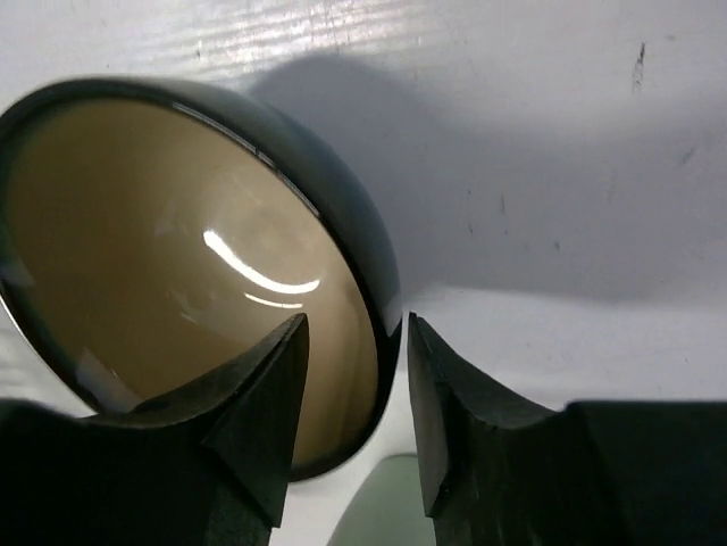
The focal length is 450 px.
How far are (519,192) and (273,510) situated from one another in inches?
4.47

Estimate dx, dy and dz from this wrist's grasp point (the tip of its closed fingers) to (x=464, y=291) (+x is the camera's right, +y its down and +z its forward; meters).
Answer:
(0.039, -0.011, 0.017)

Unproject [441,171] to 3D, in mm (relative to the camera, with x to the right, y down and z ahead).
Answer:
(23, -33, 147)

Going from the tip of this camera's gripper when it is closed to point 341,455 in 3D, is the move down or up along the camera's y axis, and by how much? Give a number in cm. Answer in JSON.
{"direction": "down", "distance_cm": 3.5}

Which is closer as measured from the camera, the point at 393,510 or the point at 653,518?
the point at 653,518

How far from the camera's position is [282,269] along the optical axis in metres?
0.183

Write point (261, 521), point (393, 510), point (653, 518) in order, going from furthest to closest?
point (393, 510)
point (261, 521)
point (653, 518)

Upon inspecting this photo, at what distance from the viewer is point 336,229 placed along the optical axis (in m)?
0.094

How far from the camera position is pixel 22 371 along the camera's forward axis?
0.287 m

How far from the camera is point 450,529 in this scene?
7.6cm

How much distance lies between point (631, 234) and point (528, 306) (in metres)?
0.041

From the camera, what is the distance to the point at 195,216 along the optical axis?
169 mm

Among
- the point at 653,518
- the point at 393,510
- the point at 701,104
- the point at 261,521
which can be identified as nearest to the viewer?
the point at 653,518

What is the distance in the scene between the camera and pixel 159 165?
0.473 feet

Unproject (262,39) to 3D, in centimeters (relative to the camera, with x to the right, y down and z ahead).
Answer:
(-3.5, -7.5, 14.3)

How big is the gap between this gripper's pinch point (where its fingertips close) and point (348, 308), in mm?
20

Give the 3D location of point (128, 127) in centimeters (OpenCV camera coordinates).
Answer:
(-6.7, -3.9, 12.2)

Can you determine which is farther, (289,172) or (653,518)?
(289,172)

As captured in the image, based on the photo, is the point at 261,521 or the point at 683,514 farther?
the point at 261,521

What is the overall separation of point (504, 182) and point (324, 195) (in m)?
0.072

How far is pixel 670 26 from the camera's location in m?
0.113

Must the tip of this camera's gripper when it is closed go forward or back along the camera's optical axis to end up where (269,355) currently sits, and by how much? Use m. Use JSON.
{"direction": "back", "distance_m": 0.044}

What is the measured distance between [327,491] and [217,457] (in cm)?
21.8

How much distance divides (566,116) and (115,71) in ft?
0.519

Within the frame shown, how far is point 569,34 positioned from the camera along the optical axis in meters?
0.120

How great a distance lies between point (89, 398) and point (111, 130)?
9.3 cm

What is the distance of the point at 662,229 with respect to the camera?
0.448 feet
